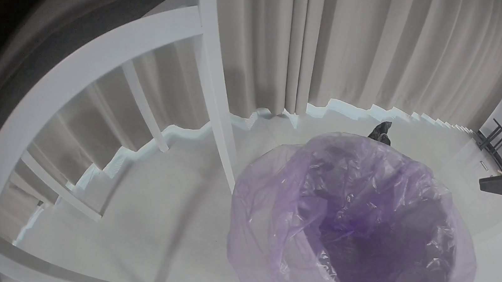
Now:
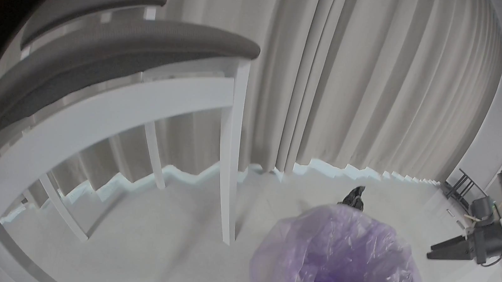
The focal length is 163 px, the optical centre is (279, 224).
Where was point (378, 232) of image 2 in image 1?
[409, 173]
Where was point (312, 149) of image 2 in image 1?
[329, 88]
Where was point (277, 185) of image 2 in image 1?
[290, 129]
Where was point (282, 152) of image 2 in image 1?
[290, 92]
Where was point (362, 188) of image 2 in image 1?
[387, 124]
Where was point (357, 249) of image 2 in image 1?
[383, 193]
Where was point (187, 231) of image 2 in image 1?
[194, 188]
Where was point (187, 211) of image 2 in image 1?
[193, 169]
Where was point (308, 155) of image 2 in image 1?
[325, 95]
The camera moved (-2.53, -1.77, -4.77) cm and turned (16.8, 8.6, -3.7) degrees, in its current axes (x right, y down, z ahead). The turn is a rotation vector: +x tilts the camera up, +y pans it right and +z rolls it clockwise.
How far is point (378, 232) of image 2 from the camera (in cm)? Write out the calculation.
Same point in image 1: (409, 173)
Lens distortion: too large to triangulate
Depth by eye ~ 27.7 cm
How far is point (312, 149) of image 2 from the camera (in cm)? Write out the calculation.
Same point in image 1: (329, 88)
Lens distortion: too large to triangulate
Depth by eye ~ 75.0 cm
